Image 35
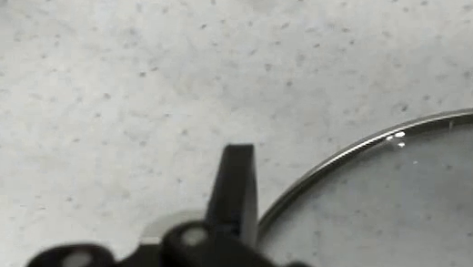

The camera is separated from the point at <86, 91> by 31.3 centimetres.
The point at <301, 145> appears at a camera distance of 30.9 centimetres.
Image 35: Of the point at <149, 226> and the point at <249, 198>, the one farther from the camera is the point at <149, 226>.
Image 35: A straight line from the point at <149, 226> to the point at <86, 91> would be 7.3 centimetres long.
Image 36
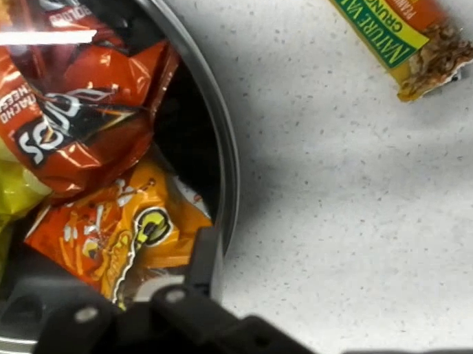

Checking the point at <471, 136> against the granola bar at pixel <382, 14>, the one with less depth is the granola bar at pixel <382, 14>.
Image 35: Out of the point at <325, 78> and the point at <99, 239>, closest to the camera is the point at <325, 78>.
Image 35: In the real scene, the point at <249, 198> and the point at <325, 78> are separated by 16.3 centimetres, point to point.
